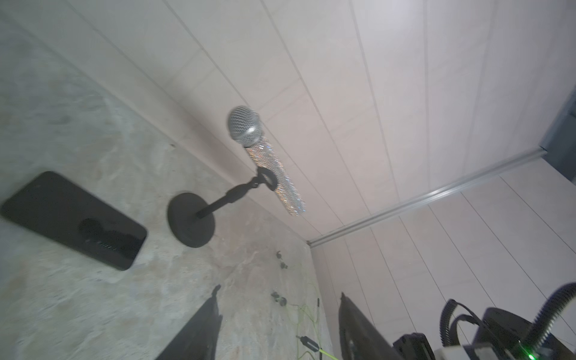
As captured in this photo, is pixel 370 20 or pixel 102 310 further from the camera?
pixel 370 20

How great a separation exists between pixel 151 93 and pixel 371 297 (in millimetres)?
967

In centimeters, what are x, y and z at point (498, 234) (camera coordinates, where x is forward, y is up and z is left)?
(70.0, -15.6, -75.7)

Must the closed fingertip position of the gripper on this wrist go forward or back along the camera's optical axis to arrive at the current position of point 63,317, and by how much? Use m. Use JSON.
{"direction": "forward", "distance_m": 0.124}

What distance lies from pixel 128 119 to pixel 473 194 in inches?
44.34

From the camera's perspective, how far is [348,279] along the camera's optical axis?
0.89 meters

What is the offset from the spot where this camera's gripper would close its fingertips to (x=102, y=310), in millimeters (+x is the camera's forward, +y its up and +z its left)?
(152, -93, 222)

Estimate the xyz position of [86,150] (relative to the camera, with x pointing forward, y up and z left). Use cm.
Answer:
(30.6, 5.2, 29.7)

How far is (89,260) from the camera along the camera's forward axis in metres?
0.26

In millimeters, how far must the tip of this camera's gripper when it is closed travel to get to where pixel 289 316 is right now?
558

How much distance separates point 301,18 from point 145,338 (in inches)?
20.90

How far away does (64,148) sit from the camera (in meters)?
0.28

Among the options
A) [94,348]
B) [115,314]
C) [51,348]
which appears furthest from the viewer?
[115,314]

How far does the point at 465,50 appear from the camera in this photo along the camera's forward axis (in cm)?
43.5

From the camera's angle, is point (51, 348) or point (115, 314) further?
point (115, 314)

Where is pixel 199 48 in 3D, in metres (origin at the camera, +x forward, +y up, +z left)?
(0.374, 0.241, 0.153)

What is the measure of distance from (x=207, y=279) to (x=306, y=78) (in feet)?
1.46

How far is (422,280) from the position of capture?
0.76 meters

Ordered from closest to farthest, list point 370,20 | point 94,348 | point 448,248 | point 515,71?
point 94,348, point 370,20, point 515,71, point 448,248

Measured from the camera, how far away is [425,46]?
417 mm

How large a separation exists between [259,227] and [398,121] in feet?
1.63

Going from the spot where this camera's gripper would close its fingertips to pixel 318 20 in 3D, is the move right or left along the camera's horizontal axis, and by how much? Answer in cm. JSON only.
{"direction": "right", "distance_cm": 6.6}

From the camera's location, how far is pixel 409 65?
17.44 inches

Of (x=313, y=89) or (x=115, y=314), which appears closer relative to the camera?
(x=115, y=314)

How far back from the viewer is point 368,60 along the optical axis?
16.69 inches

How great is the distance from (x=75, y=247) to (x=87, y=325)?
0.287 ft

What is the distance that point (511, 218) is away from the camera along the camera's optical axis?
27.54 inches
